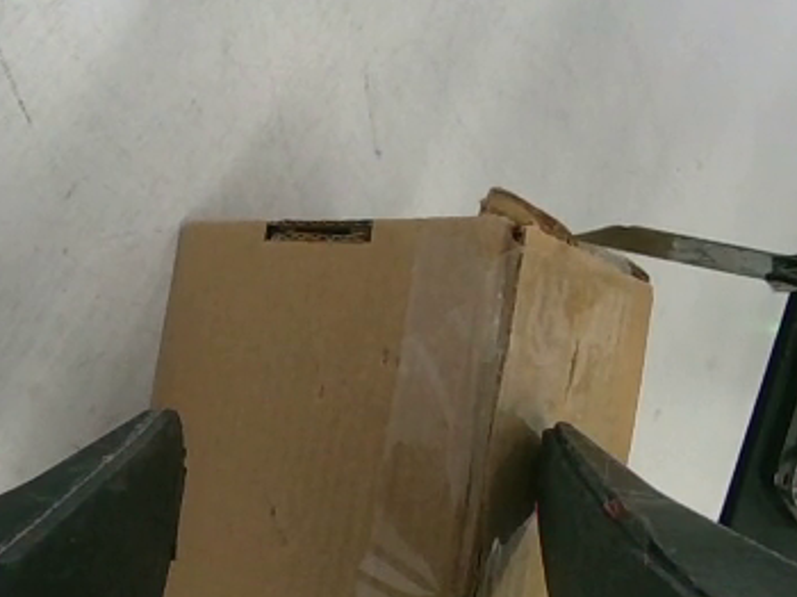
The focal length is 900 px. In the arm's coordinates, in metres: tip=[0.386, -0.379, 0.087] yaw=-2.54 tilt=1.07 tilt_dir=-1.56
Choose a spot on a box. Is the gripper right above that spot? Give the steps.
Box: at (367, 377)
Going straight down, the gripper lands at: (354, 439)
Error right in the image ≈ 0.003 m
Error up in the image ≈ 0.010 m
Image right, in the arm's axes = (cos(yaw), sin(yaw)) = (cos(-2.54), sin(-2.54)) = (-0.824, -0.566)
Image up, in the arm's axes = (-sin(yaw), cos(yaw)) = (0.566, -0.824)
Move = error right × image right + error up × image up = 0.003 × (-0.824, -0.566) + 0.010 × (0.566, -0.824) = (0.003, -0.010) m
New position = tip + move = (0.386, -0.379) + (0.003, -0.010) = (0.389, -0.389) m
Distance to move = √(0.003² + (-0.010)²) = 0.010 m
Lined up (within 0.02 m)? 0.010 < 0.02, so yes
